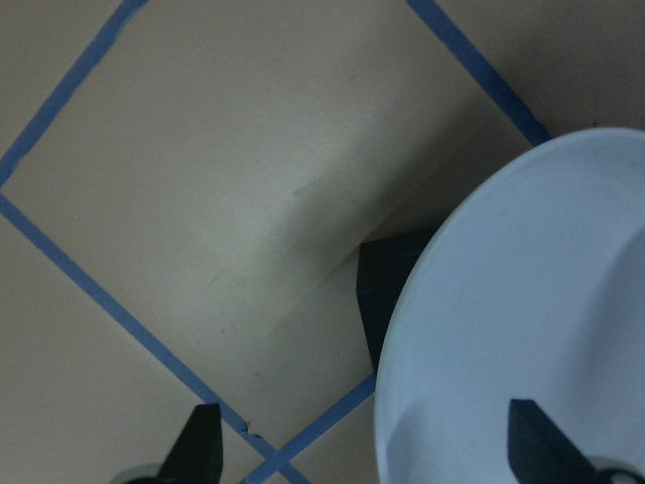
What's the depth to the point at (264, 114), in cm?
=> It's 23.9 centimeters away.
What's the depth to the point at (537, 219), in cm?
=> It's 20.0 centimeters away.
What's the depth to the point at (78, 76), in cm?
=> It's 24.2 centimeters away.
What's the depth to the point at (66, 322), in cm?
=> It's 27.7 centimeters away.
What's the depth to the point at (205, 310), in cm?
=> It's 26.8 centimeters away.
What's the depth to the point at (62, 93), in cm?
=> It's 24.5 centimeters away.
